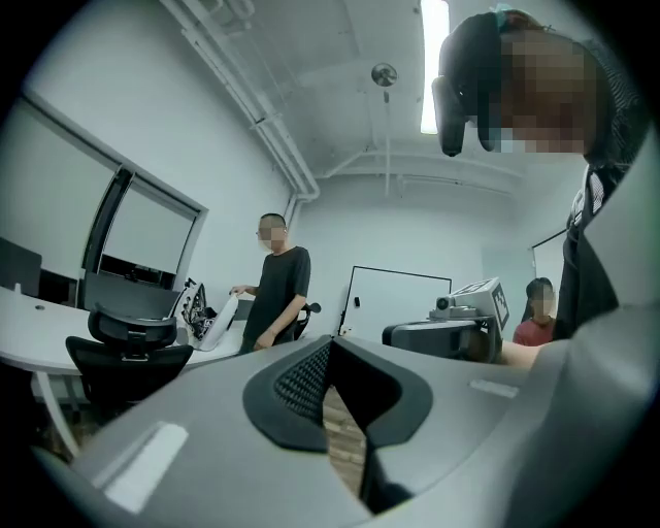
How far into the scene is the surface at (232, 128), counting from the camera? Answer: Around 4.0 ft.
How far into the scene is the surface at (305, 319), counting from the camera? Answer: Around 5.3 ft.
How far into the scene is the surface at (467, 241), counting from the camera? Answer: Around 6.1 ft.
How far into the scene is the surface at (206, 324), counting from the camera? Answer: Around 2.7 ft.
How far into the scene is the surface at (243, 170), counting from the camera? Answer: Around 5.0 ft.
